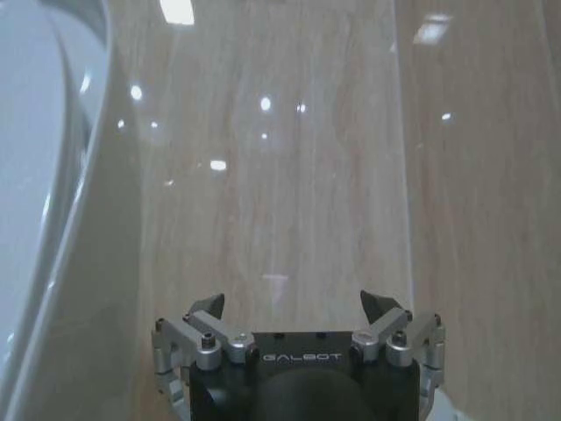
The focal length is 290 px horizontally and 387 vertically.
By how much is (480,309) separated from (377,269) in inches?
5.55

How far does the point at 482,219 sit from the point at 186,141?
372mm

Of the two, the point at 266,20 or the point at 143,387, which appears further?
the point at 266,20

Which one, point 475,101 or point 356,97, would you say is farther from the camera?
point 356,97

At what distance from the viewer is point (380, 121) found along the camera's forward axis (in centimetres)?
44.3

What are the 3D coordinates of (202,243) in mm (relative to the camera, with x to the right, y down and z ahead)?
(-112, 29, 388)

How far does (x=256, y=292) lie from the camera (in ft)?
1.249

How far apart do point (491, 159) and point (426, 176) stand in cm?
10.8

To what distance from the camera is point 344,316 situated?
0.383 meters

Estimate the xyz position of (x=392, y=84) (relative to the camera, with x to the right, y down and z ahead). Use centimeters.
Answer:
(17.2, -15.7, 45.7)

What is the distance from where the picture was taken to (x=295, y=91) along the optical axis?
1.456ft

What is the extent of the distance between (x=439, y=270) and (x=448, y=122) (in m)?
0.130

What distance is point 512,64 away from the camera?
0.247 metres

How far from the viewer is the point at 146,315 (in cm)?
36.8

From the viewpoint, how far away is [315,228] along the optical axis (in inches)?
15.90

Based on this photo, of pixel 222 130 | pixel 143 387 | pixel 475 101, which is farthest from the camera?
pixel 222 130

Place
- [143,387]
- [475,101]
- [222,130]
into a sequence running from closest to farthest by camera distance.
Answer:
[475,101] → [143,387] → [222,130]

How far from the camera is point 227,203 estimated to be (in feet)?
1.319

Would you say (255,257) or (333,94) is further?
(333,94)

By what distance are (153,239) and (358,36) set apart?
39.5 centimetres

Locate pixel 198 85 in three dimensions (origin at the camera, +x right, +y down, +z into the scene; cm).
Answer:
(-13.2, -14.8, 43.4)

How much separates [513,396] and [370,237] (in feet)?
0.677

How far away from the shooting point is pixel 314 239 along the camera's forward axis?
0.400 m
